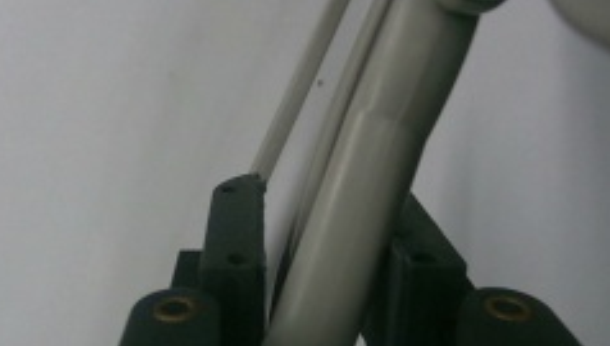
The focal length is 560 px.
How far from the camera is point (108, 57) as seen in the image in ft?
0.81

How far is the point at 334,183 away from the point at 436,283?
1.9cm

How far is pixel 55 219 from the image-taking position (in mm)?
212

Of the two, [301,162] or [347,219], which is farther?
[301,162]

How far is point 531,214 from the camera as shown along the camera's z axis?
0.539ft

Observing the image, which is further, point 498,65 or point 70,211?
point 70,211

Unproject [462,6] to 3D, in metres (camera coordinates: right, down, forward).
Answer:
(0.020, -0.021, 0.071)

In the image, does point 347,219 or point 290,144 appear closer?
point 347,219

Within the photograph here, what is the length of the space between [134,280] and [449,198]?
4.29 inches

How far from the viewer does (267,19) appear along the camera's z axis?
0.751 feet

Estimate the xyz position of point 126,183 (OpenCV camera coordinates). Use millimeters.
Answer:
(-69, 4, 210)

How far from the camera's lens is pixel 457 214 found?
0.17m

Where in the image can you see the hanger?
(360, 221)

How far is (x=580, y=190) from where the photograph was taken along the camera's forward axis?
164 millimetres

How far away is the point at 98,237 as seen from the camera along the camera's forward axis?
0.664 feet

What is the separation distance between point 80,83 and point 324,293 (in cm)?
20.5

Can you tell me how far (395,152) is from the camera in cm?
7.8
